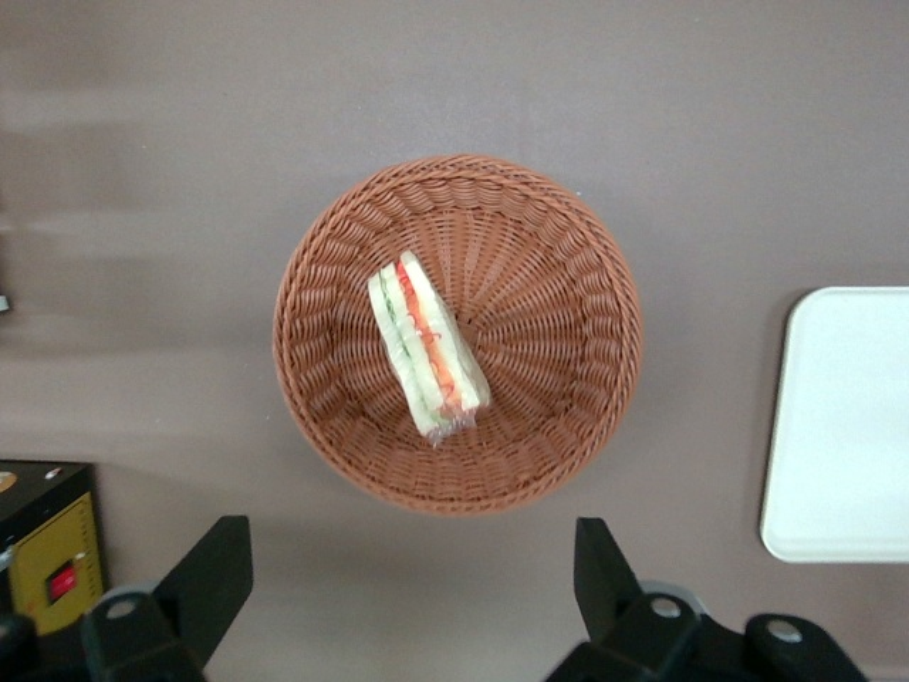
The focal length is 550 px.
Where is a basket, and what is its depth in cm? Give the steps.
Position in the image: (568, 414)
Edge pixels: (273, 334), (641, 334)
Span in pixels = 641 - 273 = 368 px
True span ~ 29.2 cm
Depth = focal length * true span / span in pixels = 550 * 29.2 / 368 = 43.6 cm
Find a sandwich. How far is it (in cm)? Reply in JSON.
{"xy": [428, 350], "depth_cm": 39.6}
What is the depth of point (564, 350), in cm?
48.0
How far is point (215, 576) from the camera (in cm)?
12.6
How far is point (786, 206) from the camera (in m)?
0.465
